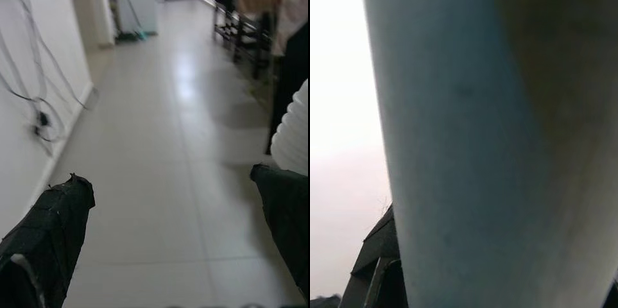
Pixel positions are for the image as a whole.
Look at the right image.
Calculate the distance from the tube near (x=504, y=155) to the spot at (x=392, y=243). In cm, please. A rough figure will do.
4 centimeters.
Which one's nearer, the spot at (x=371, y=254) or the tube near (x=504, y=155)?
The tube near (x=504, y=155).
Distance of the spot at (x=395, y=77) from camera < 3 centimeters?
Nope.
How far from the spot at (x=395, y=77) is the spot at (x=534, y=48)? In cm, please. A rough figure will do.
3 centimeters.
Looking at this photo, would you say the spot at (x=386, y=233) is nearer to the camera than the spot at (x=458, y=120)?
Nope.
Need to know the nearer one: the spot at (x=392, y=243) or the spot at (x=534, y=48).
The spot at (x=534, y=48).
